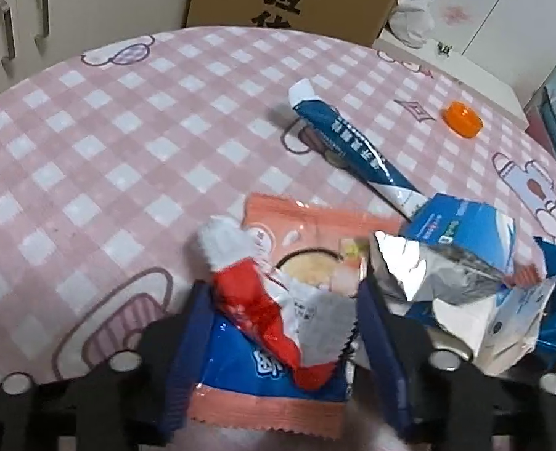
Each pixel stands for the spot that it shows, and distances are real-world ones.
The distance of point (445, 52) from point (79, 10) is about 1.237 m.
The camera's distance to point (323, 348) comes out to 0.121 m.
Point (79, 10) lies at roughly 0.475 m from the camera.
